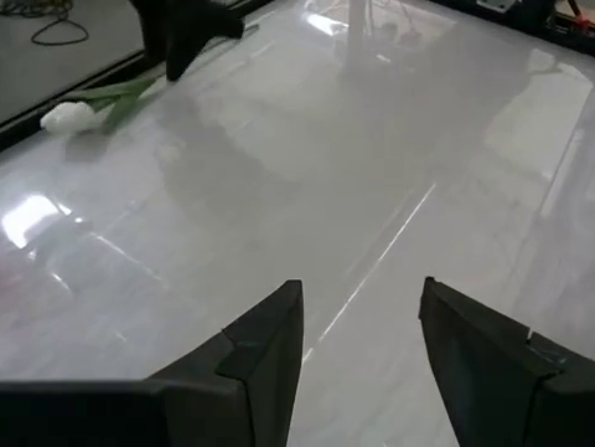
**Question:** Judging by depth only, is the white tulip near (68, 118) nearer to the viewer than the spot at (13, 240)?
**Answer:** no

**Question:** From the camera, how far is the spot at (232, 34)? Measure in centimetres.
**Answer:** ~41.1 centimetres

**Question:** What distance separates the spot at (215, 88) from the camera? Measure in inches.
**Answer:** ~19.8 inches

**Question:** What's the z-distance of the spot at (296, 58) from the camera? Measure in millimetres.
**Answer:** ~547 millimetres

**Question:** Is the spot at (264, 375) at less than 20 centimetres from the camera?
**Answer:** yes

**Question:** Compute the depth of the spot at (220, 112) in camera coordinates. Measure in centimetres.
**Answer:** ~47.4 centimetres

